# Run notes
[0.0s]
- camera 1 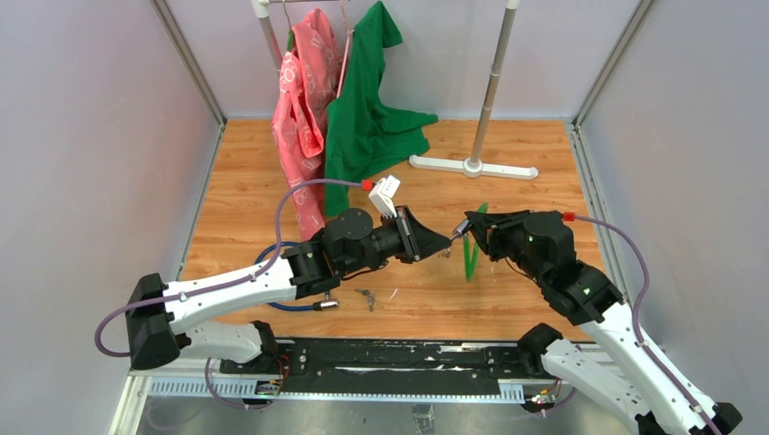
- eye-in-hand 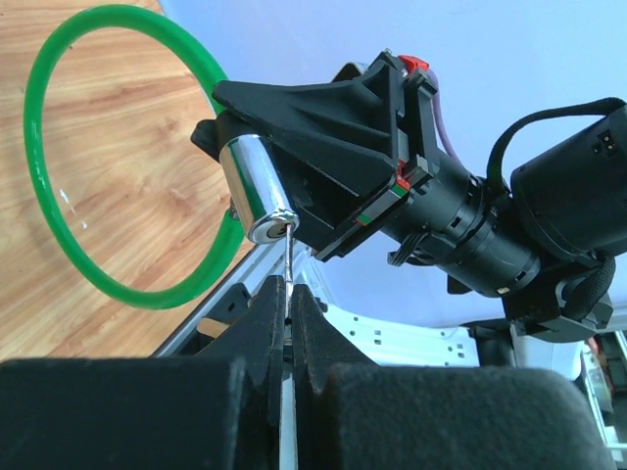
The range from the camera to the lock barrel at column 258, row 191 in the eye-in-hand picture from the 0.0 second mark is 157 mm.
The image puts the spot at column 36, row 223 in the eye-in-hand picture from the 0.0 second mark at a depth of 358 mm.
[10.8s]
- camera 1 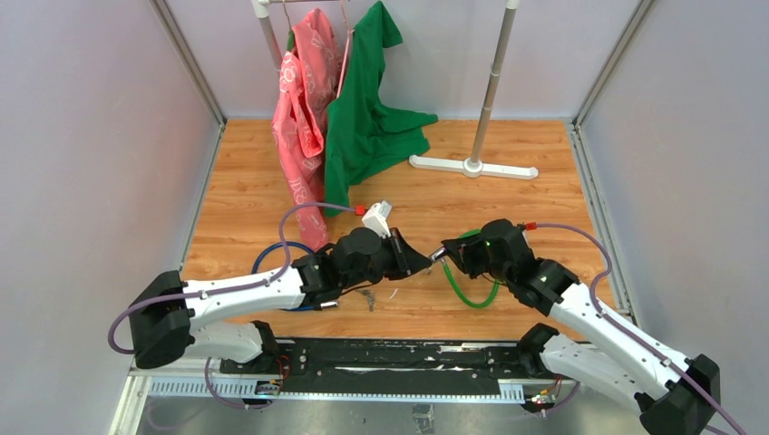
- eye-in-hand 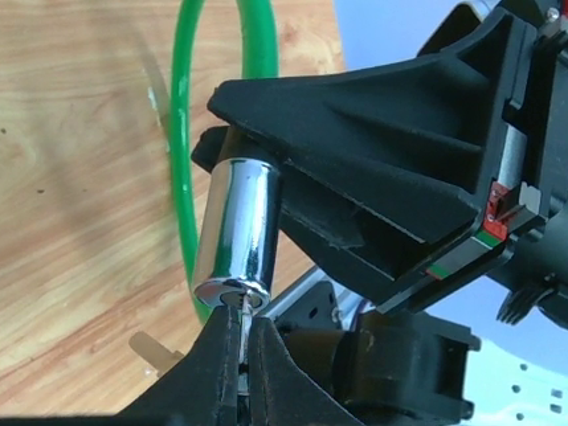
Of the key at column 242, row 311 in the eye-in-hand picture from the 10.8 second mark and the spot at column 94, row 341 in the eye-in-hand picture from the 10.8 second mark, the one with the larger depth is the spot at column 94, row 341 in the eye-in-hand picture from the 10.8 second mark.
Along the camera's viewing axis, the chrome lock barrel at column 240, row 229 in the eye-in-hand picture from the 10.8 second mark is 151 mm out.
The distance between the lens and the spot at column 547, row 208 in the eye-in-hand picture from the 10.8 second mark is 163 mm.
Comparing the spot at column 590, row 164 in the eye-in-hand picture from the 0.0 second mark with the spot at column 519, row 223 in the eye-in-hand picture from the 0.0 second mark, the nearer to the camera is the spot at column 590, row 164 in the eye-in-hand picture from the 0.0 second mark.
